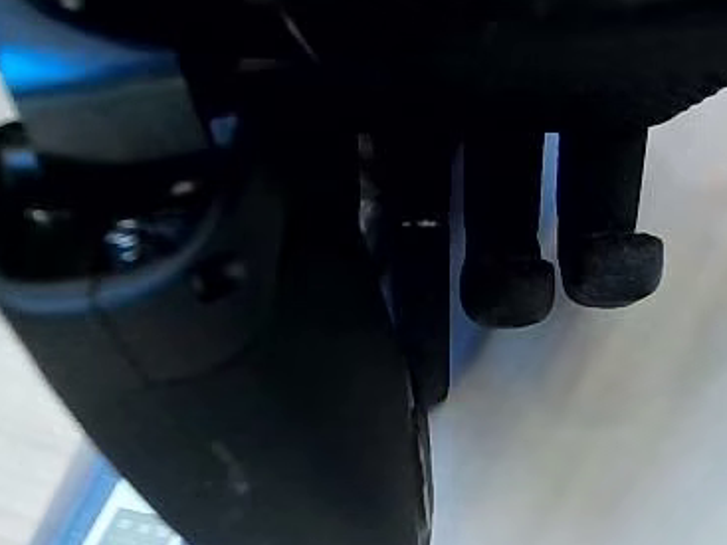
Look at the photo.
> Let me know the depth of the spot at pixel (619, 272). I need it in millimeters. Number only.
106
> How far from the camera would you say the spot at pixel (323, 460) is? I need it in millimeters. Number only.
73
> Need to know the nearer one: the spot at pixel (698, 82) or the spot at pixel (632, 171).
spot at pixel (698, 82)
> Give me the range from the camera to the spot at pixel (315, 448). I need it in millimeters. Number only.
72
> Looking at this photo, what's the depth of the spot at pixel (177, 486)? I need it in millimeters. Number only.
72
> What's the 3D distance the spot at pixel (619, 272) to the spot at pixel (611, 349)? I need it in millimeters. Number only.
30
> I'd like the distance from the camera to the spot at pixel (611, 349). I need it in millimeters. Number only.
128
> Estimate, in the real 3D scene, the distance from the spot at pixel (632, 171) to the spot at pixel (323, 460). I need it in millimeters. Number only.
76
